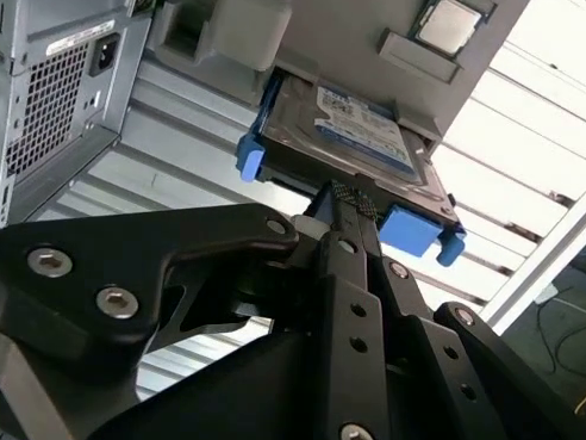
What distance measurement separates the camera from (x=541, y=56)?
1.083ft

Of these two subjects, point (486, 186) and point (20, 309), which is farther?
point (486, 186)

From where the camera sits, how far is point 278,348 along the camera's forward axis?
0.085m

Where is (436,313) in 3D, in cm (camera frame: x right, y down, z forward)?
(3.7, 2.4, 11.8)

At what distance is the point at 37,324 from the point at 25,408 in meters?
0.014

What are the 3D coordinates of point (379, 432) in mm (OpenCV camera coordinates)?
(12, 30, 65)

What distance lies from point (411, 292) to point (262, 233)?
0.041 metres

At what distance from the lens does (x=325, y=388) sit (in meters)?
0.069

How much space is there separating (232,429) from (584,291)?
1.625 meters

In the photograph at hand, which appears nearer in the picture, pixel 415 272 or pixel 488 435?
pixel 488 435

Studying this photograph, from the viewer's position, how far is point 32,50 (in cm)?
19.4

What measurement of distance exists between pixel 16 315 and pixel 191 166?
13.08 inches

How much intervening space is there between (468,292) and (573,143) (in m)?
0.159

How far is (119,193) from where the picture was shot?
41.2 cm

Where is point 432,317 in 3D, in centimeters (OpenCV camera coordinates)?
(3.5, 2.5, 11.8)

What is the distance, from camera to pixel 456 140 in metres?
0.364

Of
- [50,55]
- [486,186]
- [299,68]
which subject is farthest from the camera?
[486,186]

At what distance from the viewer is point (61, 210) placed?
0.426m

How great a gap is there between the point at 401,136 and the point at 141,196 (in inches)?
9.09

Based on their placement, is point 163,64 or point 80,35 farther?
point 163,64

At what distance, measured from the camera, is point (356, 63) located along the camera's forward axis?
1.090ft

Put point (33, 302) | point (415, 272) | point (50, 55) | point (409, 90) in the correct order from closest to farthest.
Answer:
point (33, 302)
point (50, 55)
point (409, 90)
point (415, 272)

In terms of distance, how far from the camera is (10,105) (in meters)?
0.195
